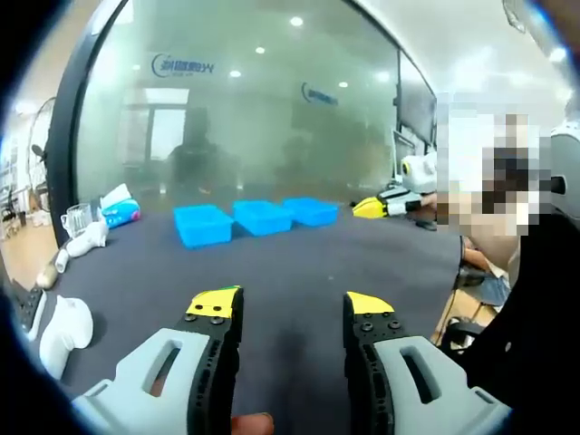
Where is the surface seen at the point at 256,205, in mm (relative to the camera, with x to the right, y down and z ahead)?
(-128, -16, 603)

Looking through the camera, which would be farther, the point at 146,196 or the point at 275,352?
the point at 146,196

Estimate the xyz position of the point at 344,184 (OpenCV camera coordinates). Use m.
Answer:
(0.274, -0.146, 1.058)

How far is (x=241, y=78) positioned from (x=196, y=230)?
1.919 ft

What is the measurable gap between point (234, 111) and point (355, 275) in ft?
2.13

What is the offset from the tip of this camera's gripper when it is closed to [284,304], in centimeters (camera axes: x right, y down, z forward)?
(-1.4, 7.7, 11.3)

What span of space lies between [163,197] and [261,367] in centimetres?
61.6

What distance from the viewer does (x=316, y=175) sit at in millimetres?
921

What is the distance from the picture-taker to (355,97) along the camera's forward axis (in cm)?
94.7

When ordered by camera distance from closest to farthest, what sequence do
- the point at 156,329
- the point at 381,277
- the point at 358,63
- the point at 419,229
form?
the point at 156,329
the point at 381,277
the point at 419,229
the point at 358,63

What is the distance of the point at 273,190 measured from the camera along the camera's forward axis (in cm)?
80.0

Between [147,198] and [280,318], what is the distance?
0.59 m

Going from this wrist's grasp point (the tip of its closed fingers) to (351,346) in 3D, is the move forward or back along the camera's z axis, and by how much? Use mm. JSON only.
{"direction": "back", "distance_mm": 58}

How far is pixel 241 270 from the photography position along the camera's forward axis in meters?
0.31

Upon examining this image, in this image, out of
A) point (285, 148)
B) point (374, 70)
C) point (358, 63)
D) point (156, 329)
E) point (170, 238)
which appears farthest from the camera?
point (374, 70)

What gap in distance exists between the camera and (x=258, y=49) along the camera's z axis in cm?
57.0

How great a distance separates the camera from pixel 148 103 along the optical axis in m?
0.42

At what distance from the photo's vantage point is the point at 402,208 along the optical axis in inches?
12.10

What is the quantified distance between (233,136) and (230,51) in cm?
36.1

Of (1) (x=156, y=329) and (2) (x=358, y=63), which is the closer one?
(1) (x=156, y=329)

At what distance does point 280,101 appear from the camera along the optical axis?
70.4 centimetres

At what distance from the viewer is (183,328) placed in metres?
0.06

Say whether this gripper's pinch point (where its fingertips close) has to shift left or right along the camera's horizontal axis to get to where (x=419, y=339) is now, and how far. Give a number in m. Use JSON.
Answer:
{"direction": "right", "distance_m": 0.052}

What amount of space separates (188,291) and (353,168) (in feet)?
3.42

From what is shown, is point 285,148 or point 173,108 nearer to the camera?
point 173,108

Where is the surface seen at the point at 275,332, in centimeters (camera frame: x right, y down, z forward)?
(-2.4, 14.0, 18.8)

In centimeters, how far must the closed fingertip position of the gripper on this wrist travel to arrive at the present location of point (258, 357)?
10.7
